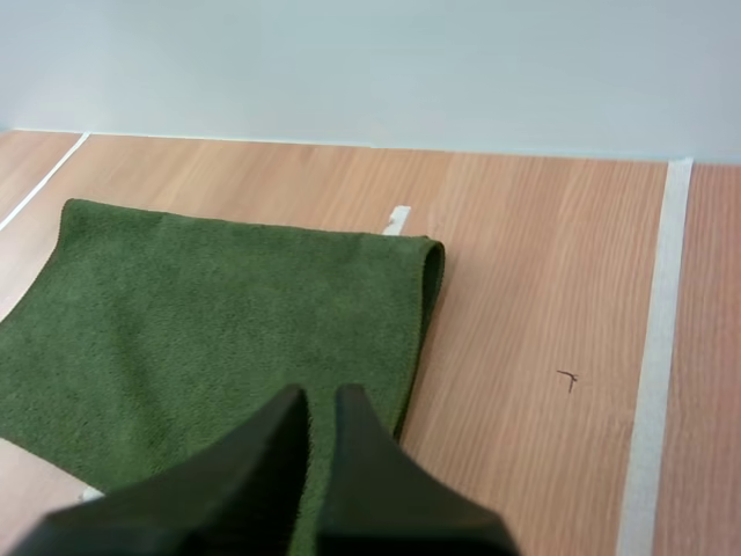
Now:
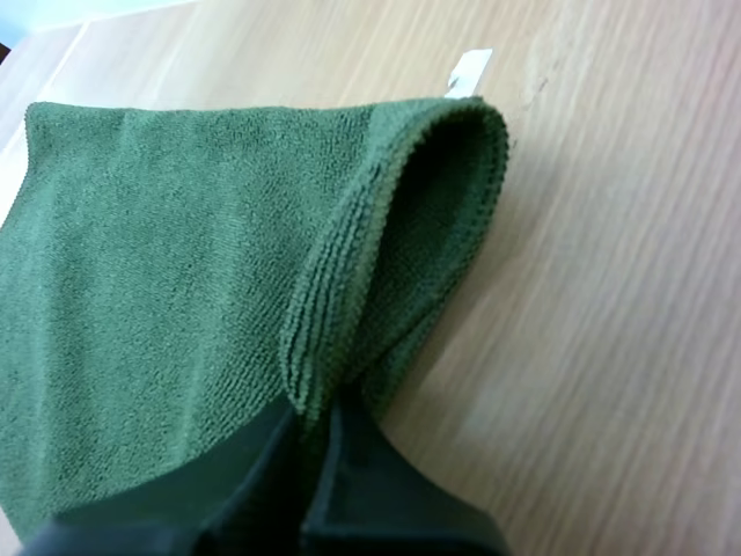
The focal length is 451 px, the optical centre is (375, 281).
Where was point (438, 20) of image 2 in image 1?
[380, 185]
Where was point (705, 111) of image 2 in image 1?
[503, 247]
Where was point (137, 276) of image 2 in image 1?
[189, 323]
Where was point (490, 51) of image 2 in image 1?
[410, 207]
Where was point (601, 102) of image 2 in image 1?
[462, 239]
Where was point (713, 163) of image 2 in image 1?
[506, 269]
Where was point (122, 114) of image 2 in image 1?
[160, 215]
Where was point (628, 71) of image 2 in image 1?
[473, 226]
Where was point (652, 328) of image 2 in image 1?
[483, 337]
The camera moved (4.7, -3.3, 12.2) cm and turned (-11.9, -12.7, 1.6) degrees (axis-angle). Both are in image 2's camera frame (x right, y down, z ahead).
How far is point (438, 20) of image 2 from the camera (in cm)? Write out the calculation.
Match in image 1: (380, 185)
Lens distortion: small
Corrected for the turn = (380, 185) rotated by (11.9, 12.7, -1.6) degrees = (482, 75)
Shift in y = 75 − 20 = 55 px
Pixels from centre = 75 − 281 = -206 px
Depth = (focal length × move down − pixels from centre × move ahead) ÷ shift = (451 × (-3.3) − (-206) × 12.2) ÷ 55 = (-1488.3 − (-2513.2)) ÷ 55 = 1024.9 ÷ 55 = 18.6 cm
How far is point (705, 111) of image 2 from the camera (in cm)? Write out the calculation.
Match in image 1: (503, 247)
Lens distortion: small
Corrected for the turn = (503, 247) rotated by (11.9, 12.7, -1.6) degrees = (626, 136)
Shift in x = 626 − 705 = -79 px
Pixels from centre = 626 − 375 = 251 px
Depth = (focal length × move right − pixels from centre × move ahead) ÷ shift = (451 × 4.7 − 251 × 12.2) ÷ (-79) = (2119.7 − 3062.2) ÷ (-79) = -942.5 ÷ (-79) = 11.9 cm
